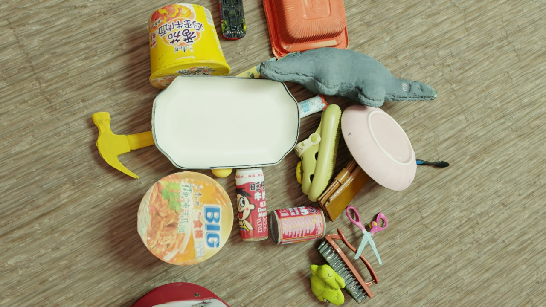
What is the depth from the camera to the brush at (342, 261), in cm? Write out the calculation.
Edges: (328, 234), (372, 297)
Physical size across the view ≈ 15.3 cm
Size in the image = √((372 - 328)² + (297 - 234)²) = 77 px
Focal length ≈ 390 px
Distance = focal length · physical size / size in the image = 390 · 15.3 / 77 = 77.5 cm
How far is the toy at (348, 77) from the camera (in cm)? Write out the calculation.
Edges: (267, 60), (431, 99)
Physical size across the view ≈ 31.8 cm
Size in the image = √((431 - 267)² + (99 - 60)²) = 169 px
Distance = focal length · physical size / size in the image = 390 · 31.8 / 169 = 73.4 cm
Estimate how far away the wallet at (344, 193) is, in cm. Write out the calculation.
Edges: (362, 170), (325, 215)
Physical size across the view ≈ 11.4 cm
Size in the image = √((362 - 325)² + (215 - 170)²) = 58 px
Distance = focal length · physical size / size in the image = 390 · 11.4 / 58 = 76.7 cm
